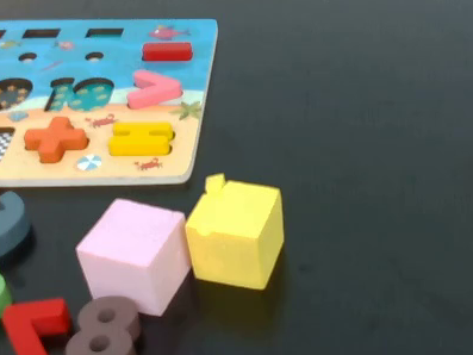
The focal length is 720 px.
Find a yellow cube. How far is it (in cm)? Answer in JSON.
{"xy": [237, 235], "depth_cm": 33.4}
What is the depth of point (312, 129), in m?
0.453
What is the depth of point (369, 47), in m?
0.528
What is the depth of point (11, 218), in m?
0.378
